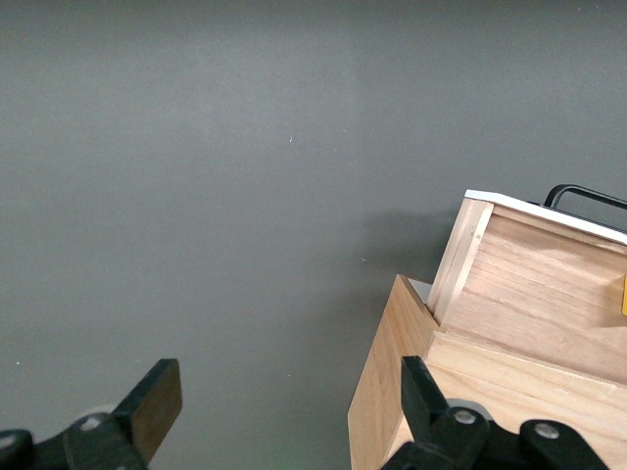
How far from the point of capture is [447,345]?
0.371 meters

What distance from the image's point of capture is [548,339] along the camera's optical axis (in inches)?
17.74

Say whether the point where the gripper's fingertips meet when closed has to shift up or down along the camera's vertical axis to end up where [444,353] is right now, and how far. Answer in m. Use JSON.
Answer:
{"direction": "down", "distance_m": 0.051}

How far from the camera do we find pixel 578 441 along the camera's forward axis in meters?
0.095

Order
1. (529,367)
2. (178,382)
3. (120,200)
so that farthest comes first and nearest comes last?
(120,200) > (529,367) > (178,382)

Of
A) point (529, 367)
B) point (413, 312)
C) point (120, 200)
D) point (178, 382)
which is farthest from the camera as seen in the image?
point (120, 200)

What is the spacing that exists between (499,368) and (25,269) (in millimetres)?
681

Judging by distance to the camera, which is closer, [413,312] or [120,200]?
[413,312]

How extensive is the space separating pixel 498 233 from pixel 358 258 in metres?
0.208

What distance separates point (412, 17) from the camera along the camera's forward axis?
502 mm

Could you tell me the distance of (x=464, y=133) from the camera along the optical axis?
1.744 feet

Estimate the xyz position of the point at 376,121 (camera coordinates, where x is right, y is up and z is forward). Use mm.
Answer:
(84, 165, 532)

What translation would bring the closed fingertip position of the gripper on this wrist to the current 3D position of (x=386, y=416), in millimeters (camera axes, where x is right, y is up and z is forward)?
(91, -143, 273)

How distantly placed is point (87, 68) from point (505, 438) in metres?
0.637

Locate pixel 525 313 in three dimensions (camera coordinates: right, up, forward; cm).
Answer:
(24.7, -8.8, 44.6)

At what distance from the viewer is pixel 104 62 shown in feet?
1.723

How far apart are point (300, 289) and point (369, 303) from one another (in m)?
0.110

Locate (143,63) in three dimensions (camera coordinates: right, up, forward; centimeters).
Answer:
(-24.1, 24.5, 52.4)

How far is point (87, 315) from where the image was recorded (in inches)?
23.92

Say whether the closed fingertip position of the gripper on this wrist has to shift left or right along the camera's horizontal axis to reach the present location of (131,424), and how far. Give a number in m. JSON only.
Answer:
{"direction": "left", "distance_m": 0.046}

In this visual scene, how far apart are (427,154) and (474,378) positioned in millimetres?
307

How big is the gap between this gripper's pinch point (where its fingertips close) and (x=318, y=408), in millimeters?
517

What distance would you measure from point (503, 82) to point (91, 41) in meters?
0.570

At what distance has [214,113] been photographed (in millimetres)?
535

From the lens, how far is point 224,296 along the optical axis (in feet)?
1.948

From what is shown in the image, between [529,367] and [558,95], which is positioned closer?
[529,367]

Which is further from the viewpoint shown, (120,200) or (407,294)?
(120,200)
